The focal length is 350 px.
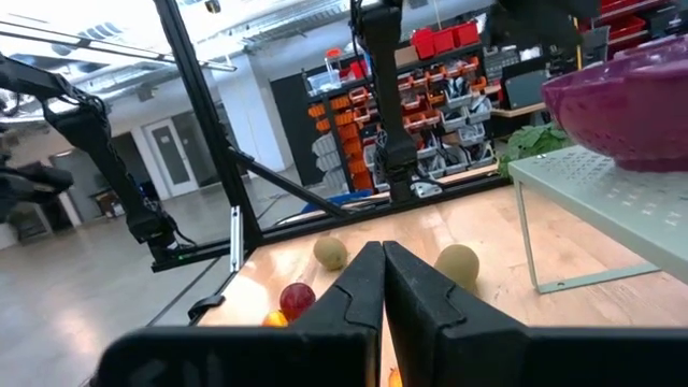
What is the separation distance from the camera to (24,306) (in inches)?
138.39

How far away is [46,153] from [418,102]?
500.0 cm

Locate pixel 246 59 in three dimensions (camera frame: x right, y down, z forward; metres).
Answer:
(-1.411, -1.948, 4.911)

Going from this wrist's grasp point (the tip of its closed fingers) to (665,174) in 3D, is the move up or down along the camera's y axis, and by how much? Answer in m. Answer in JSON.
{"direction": "up", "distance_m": 0.033}

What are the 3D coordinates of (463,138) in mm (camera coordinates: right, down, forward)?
(771, -387, 2280)

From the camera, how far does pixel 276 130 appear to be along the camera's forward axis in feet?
16.786

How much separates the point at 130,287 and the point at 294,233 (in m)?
3.182

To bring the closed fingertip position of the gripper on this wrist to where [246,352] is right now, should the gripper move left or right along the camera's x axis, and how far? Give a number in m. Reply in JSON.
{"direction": "left", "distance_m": 0.021}

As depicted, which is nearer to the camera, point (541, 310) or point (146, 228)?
point (541, 310)

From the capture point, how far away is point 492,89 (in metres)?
2.299

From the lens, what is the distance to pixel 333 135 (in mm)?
2825

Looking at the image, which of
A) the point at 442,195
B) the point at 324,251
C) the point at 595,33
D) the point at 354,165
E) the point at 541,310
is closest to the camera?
the point at 541,310

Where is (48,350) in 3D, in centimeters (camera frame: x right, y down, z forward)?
(-212.1, 109.6, 245.8)

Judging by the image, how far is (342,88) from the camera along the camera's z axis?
274.2 centimetres

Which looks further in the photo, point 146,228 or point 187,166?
point 187,166

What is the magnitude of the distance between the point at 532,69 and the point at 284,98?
2.792 meters

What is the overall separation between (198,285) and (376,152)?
2.725 meters

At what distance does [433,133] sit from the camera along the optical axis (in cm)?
234.7

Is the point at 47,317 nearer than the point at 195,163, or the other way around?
the point at 47,317

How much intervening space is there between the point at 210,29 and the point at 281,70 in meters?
1.024

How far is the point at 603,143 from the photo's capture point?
0.232 m

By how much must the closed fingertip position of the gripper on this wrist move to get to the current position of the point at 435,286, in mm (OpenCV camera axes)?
(8, 0, -36)

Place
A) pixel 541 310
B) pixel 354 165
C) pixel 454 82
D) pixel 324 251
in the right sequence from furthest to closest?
pixel 354 165 > pixel 454 82 > pixel 324 251 > pixel 541 310

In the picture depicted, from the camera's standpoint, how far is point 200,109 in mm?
748

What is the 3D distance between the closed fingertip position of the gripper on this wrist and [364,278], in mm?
33

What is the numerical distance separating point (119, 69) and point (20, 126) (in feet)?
4.757

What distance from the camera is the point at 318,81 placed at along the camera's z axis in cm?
291.5
